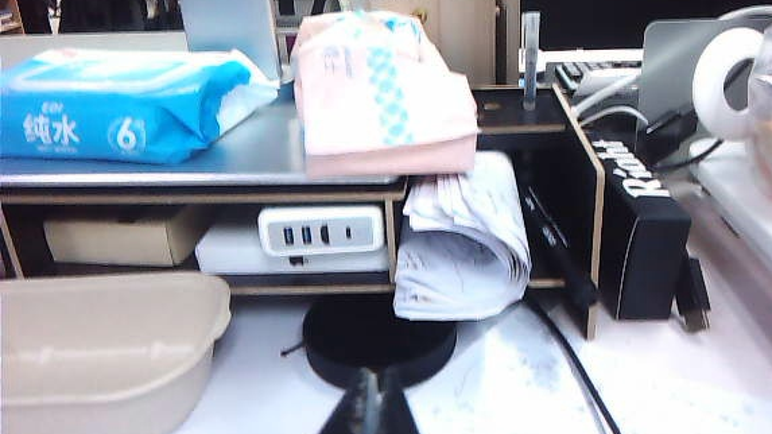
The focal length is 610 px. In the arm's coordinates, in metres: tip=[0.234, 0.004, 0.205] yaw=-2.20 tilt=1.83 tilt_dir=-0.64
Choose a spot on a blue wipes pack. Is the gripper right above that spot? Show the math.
Blue wipes pack: pixel (123, 109)
Where the gripper would land: below the picture
Offset right in the picture ~ -0.192 m
Offset up in the picture ~ 0.283 m
Picture right, in the arm's axes = (cos(yaw), sin(yaw)) = (cos(-2.20), sin(-2.20)) = (-0.589, -0.808)
Picture up, in the arm's axes = (-sin(yaw), cos(yaw)) = (0.808, -0.589)
Move = offset right * picture right + offset up * picture up = -0.192 * (-0.589, -0.808) + 0.283 * (0.808, -0.589) = (0.342, -0.012) m
Target = tip + move = (0.234, 0.004) + (0.342, -0.012) = (0.576, -0.008) m
Distance to move = sqrt(0.342**2 + (-0.012)**2) = 0.342 m
Lined up (within 0.02 m)? 0.342 >= 0.02, so no
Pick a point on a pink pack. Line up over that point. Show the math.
Pink pack: pixel (377, 96)
Where the gripper would land: below the picture
Offset right in the picture ~ -0.035 m
Offset up in the picture ~ 0.278 m
Picture right, in the arm's axes = (cos(yaw), sin(yaw)) = (cos(-2.20), sin(-2.20)) = (-0.589, -0.808)
Picture up, in the arm's axes = (-sin(yaw), cos(yaw)) = (0.808, -0.589)
Move = offset right * picture right + offset up * picture up = -0.035 * (-0.589, -0.808) + 0.278 * (0.808, -0.589) = (0.245, -0.135) m
Target = tip + move = (0.234, 0.004) + (0.245, -0.135) = (0.479, -0.131) m
Distance to move = sqrt(0.245**2 + (-0.135)**2) = 0.280 m
Already lined up (within 0.02 m)? 0.280 >= 0.02, so no
